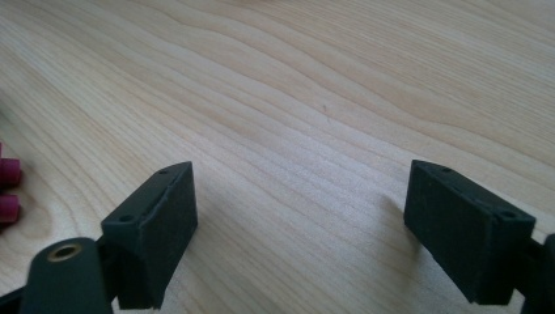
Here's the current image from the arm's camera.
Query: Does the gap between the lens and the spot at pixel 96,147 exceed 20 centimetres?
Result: No
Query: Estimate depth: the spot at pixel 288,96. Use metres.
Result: 0.130 metres
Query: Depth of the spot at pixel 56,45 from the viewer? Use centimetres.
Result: 14.6 centimetres
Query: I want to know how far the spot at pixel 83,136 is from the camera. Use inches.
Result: 4.7 inches
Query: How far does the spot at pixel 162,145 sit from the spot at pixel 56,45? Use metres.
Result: 0.091 metres
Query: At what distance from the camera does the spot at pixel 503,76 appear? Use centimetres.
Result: 13.8 centimetres
